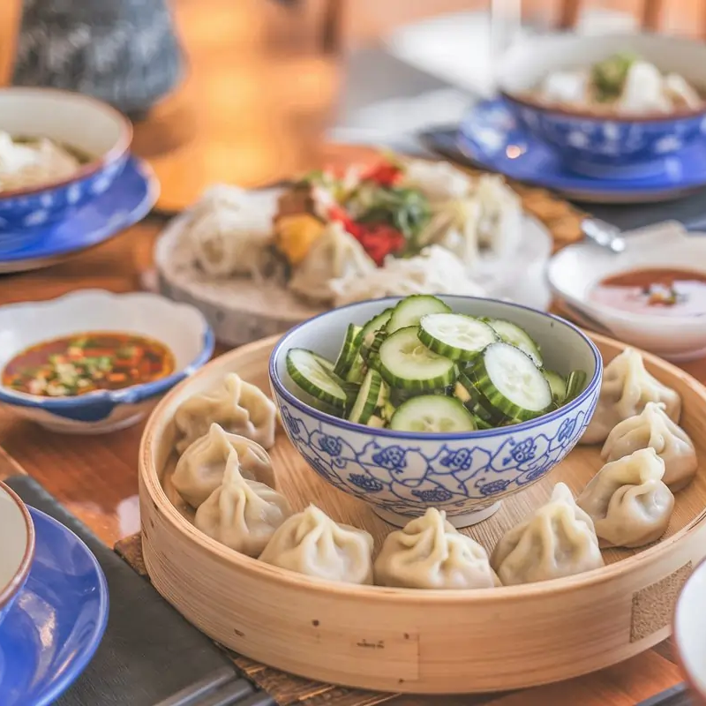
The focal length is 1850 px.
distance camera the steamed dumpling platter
118.1 cm
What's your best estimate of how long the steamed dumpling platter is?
25.2 cm
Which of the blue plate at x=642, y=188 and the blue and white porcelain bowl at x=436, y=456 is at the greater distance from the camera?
the blue plate
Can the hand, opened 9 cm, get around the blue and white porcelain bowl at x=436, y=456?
no
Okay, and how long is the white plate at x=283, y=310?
24.2 cm
